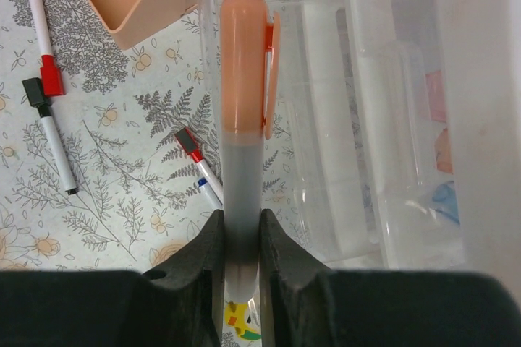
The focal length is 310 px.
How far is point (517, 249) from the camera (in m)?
0.108
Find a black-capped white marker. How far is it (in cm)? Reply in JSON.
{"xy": [32, 86], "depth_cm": 26.3}
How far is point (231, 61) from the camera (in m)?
0.096
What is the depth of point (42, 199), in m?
0.281
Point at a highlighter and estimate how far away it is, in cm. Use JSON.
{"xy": [248, 34], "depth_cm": 9.3}
